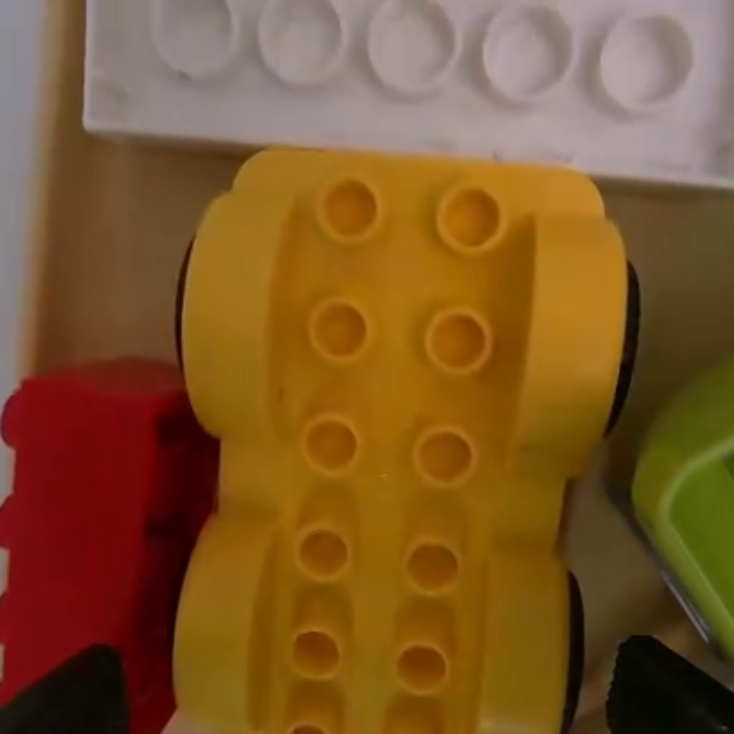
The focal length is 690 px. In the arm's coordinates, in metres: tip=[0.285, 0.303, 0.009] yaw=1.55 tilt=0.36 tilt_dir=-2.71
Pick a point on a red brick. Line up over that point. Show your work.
Red brick: pixel (78, 512)
Going straight down, the gripper lands at: (375, 662)
Offset right in the picture ≈ -0.040 m
Offset up in the picture ≈ 0.023 m
Picture right, in the arm's axes = (cos(yaw), sin(yaw)) = (cos(1.55), sin(1.55)) = (0.021, 1.000)
Picture up, in the arm's axes = (-sin(yaw), cos(yaw)) = (-1.000, 0.021)
Move = offset right × picture right + offset up × picture up = -0.040 × (0.021, 1.000) + 0.023 × (-1.000, 0.021) = (-0.024, -0.040) m
New position = tip + move = (0.285, 0.303) + (-0.024, -0.040) = (0.261, 0.263) m
Distance to move = √((-0.024)² + (-0.040)²) = 0.047 m
Already lined up (within 0.02 m)? 0.047 ≥ 0.02, so no
